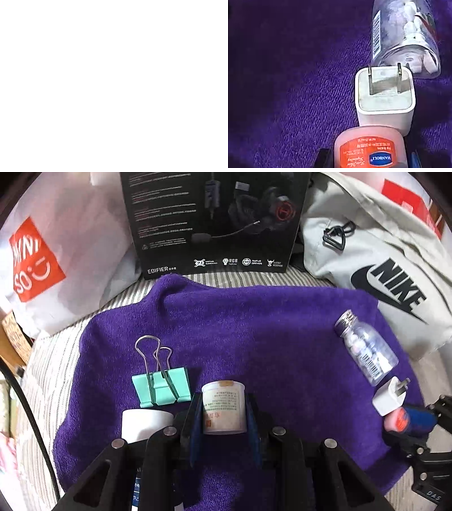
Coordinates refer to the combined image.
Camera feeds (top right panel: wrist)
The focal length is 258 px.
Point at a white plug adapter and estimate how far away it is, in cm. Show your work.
Position in the image: (385, 100)
Edges: (354, 99), (415, 99)
Size in pixels = 415 - 354 = 61 px
Real size: about 2.7 cm
Depth = focal length * real size / size in pixels = 258 * 2.7 / 61 = 11.4 cm
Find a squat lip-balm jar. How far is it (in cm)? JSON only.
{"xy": [370, 162], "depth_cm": 10.5}
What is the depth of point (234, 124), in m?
0.142
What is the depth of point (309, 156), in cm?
13.3
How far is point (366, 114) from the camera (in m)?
0.114
